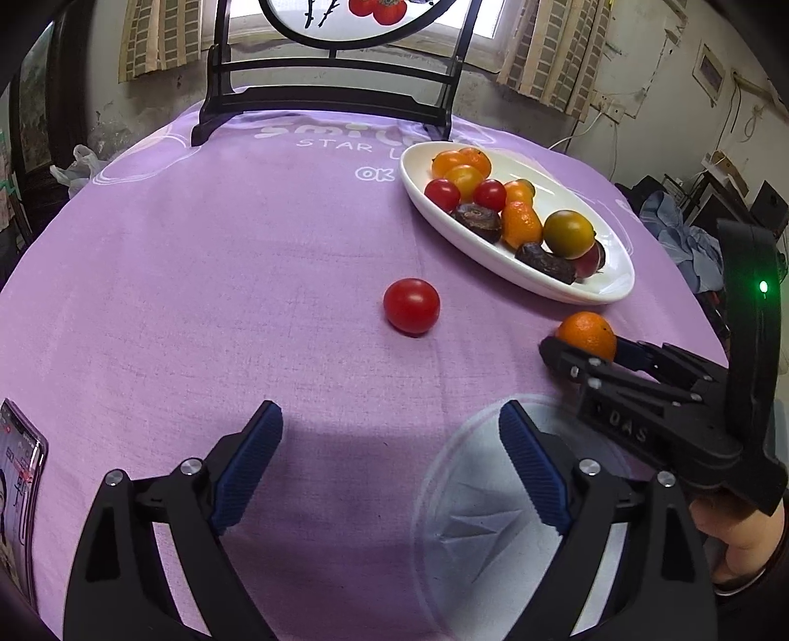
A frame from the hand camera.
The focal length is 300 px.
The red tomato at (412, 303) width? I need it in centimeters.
Roughly 3.0 cm.
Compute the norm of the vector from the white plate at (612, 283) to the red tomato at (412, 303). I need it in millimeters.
roughly 211 mm
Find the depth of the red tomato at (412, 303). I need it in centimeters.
I'd estimate 15.7 cm.
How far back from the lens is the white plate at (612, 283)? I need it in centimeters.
I'd estimate 22.7 cm.
